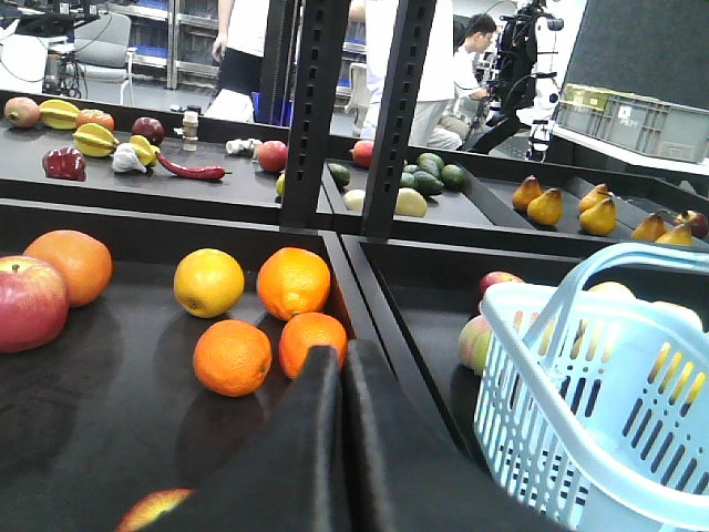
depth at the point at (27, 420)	474 millimetres
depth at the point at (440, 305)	829 millimetres
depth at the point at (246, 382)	523 millimetres
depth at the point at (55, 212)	754 millimetres
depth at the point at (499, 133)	2666 millimetres
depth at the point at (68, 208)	763 millimetres
